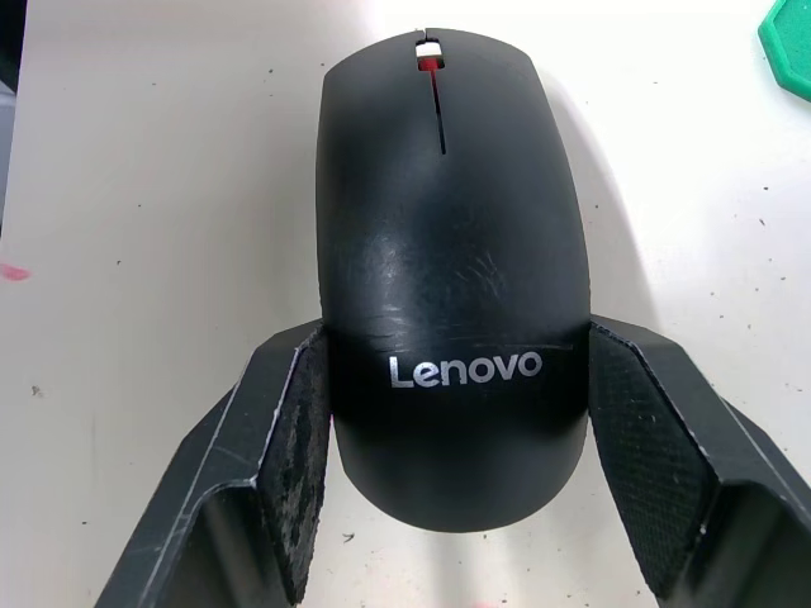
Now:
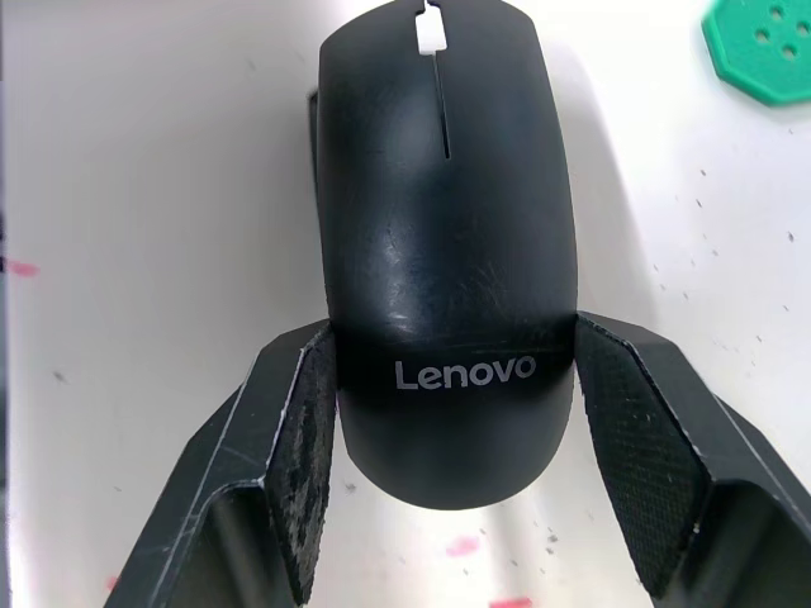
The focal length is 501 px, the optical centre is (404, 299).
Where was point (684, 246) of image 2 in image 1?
[745, 270]
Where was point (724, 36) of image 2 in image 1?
[784, 41]
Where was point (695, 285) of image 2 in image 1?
[758, 315]
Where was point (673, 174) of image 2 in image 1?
[729, 189]
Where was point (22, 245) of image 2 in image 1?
[14, 246]
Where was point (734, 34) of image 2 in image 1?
[797, 40]
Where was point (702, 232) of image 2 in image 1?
[766, 255]
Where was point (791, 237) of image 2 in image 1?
out of view
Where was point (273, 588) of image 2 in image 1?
on the gripper
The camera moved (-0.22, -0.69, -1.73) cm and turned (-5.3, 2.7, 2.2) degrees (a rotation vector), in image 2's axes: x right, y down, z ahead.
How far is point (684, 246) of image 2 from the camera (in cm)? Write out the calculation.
Match in image 1: (745, 270)
Lens distortion: small
With the camera's turn undone = (745, 270) rotated by (5.3, -2.7, -2.2) degrees = (713, 212)
Shift in y = 212 - 246 = -34 px
Pixels from centre = 212 - 299 = -87 px
Depth = (focal length * move down - pixels from centre * move ahead) / shift = (501 * (-0.69) - (-87) * (-1.73)) / (-34) = (-345.69 - 150.51) / (-34) = -496.2 / (-34) = 14.6 cm
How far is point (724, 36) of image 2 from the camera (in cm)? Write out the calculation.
Match in image 1: (784, 41)
Lens distortion: small
With the camera's turn undone = (784, 41) rotated by (5.3, -2.7, -2.2) degrees = (756, -25)
Shift in y = -25 - 36 = -61 px
Pixels from centre = -25 - 299 = -324 px
Depth = (focal length * move down - pixels from centre * move ahead) / shift = (501 * (-0.69) - (-324) * (-1.73)) / (-61) = (-345.69 - 560.52) / (-61) = -906.21 / (-61) = 14.9 cm
